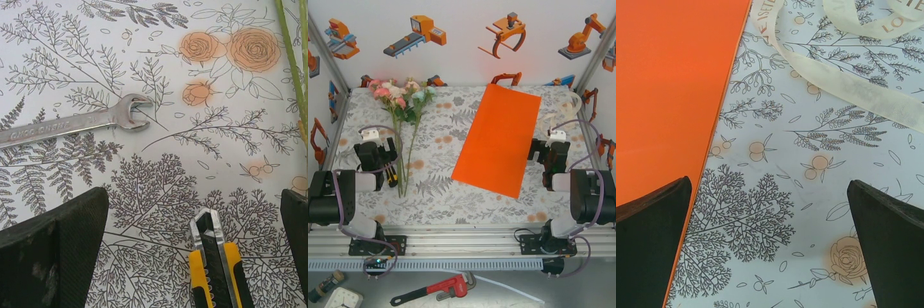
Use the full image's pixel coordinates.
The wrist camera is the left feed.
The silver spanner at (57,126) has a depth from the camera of 0.194 m.
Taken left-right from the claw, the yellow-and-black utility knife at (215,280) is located 0.013 m to the right.
